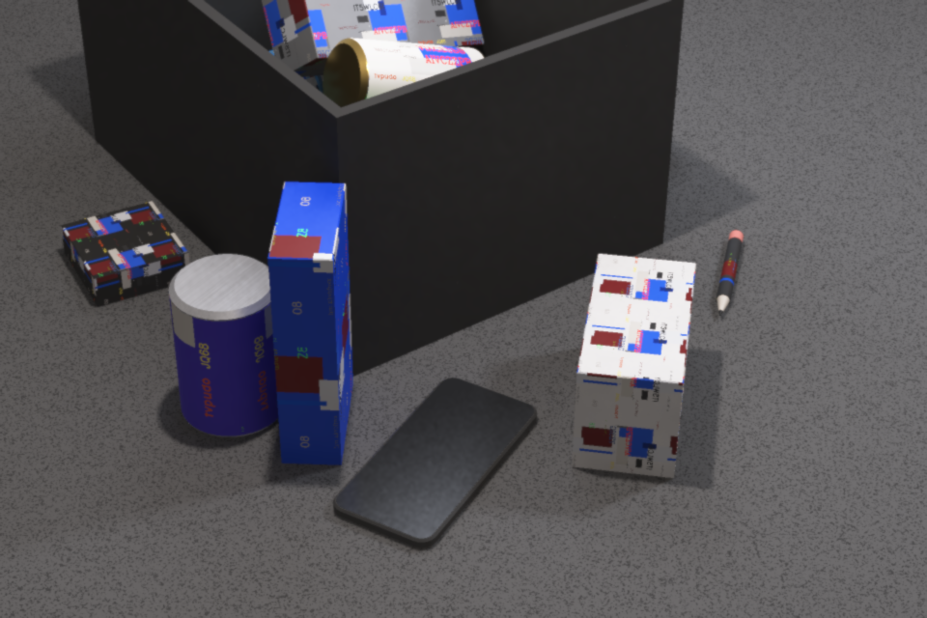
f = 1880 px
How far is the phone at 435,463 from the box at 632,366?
Best guess: 0.15 metres.
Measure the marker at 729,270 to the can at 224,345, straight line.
That's roughly 0.42 metres.
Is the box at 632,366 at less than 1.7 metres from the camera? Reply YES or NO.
YES
